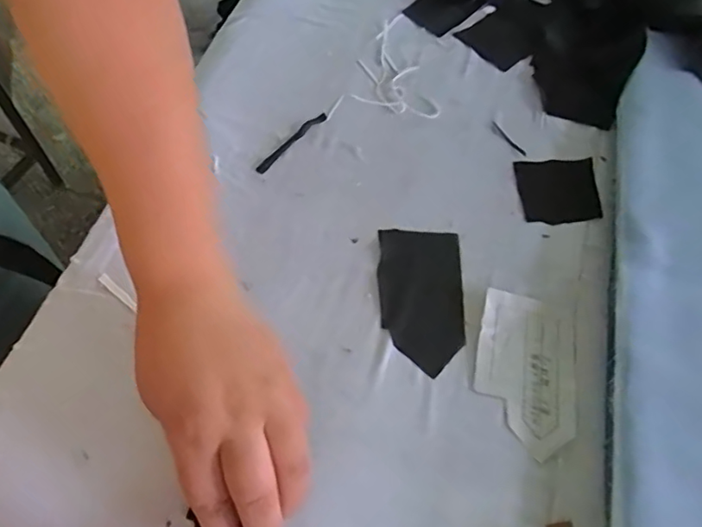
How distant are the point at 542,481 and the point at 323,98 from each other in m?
0.317

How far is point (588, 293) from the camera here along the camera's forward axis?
1.218 feet

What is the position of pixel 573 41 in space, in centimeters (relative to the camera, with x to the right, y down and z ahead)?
(19.9, -19.9, 50.5)

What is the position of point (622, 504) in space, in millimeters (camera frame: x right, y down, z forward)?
(141, 125, 293)

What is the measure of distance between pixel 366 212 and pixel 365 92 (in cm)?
12.0

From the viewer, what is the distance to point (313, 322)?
34.5cm

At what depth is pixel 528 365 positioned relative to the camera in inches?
13.53

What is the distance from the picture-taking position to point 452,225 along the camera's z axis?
15.42 inches

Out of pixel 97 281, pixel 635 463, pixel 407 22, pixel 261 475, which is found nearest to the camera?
pixel 261 475

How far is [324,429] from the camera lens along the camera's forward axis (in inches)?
12.29

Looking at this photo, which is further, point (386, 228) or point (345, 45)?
point (345, 45)

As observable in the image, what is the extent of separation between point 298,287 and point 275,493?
137mm

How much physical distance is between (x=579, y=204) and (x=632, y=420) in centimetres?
15.8

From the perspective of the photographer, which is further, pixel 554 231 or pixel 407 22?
pixel 407 22

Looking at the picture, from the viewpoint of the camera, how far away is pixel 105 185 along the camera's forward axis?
27.8 cm

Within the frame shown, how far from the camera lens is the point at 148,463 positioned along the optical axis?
30.1cm

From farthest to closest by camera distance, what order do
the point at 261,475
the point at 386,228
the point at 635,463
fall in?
1. the point at 386,228
2. the point at 635,463
3. the point at 261,475

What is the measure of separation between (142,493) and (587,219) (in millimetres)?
335

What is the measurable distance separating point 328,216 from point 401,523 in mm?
200

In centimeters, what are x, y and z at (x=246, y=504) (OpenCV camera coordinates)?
(-4.7, 10.8, 24.6)

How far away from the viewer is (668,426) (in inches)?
12.22

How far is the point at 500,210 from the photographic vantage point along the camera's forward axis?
40.0 cm
